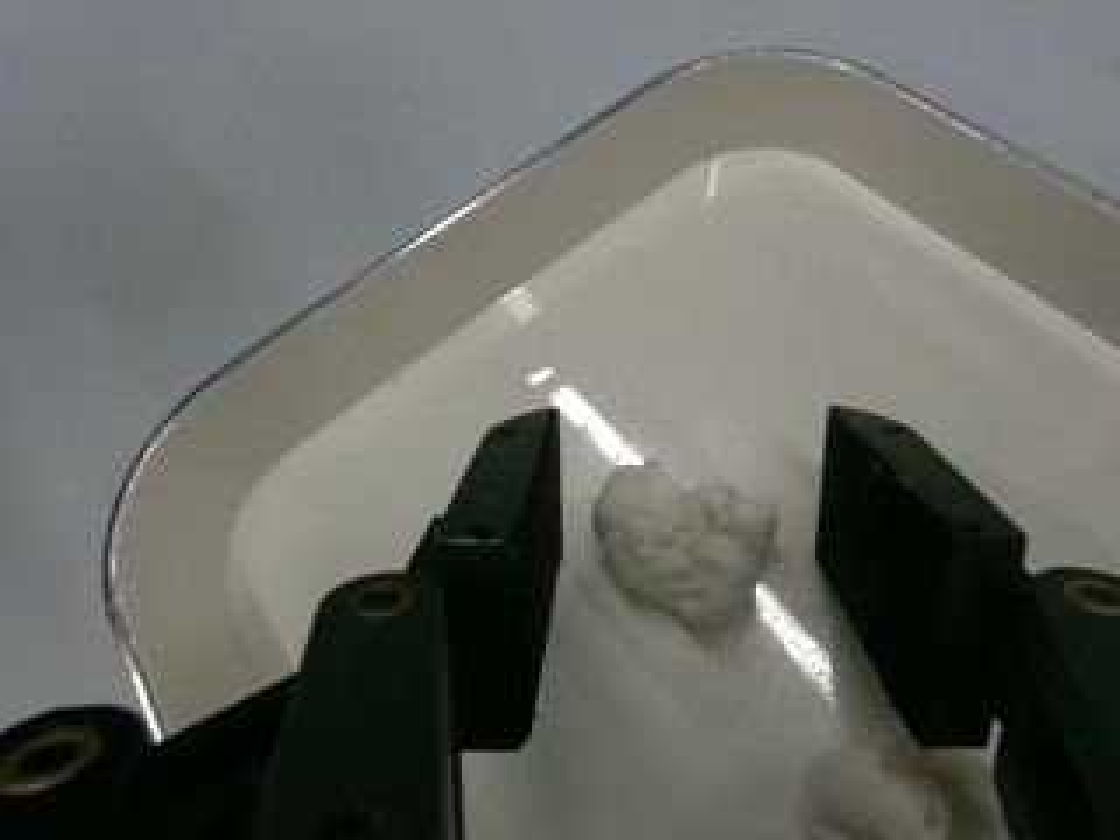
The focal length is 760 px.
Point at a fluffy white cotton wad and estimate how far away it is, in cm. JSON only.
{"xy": [684, 537], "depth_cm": 10.1}
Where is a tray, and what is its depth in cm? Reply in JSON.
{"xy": [782, 250], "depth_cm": 14.1}
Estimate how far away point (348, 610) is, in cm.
6.3
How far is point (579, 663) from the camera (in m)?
0.108
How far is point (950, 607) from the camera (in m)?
0.068
